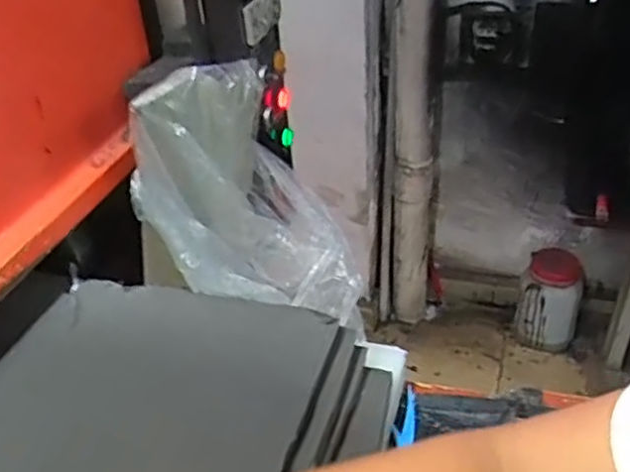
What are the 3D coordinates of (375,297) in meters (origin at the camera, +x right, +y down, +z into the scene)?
(0.190, 0.194, 2.129)

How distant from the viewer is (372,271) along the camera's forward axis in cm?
208.6

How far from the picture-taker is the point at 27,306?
2.166 ft

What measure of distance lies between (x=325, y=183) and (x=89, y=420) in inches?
52.66

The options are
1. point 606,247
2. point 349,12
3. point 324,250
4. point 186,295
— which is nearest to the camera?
point 186,295

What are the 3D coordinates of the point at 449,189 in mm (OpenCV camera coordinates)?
(392, -134, 1969)

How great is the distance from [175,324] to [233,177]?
243 mm

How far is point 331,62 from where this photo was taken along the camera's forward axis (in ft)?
5.20

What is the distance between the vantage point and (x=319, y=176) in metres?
1.87

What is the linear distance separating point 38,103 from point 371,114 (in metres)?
1.21

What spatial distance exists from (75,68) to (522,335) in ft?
5.55

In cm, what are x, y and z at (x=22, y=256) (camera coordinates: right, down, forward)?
(-24.6, 1.7, 57.5)

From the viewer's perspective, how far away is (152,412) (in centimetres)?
61.2

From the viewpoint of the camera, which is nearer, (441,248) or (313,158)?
(313,158)

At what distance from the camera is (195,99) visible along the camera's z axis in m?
0.67

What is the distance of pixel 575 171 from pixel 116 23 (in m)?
1.52

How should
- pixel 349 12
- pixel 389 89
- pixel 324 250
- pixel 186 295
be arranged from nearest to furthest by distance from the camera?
1. pixel 186 295
2. pixel 324 250
3. pixel 349 12
4. pixel 389 89

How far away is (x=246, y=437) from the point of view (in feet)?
2.02

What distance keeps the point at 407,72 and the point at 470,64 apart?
0.557 ft

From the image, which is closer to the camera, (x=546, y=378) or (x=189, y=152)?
(x=189, y=152)

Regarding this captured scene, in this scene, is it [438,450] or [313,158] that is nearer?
[438,450]

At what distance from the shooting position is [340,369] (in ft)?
1.88

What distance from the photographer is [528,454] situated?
344 millimetres
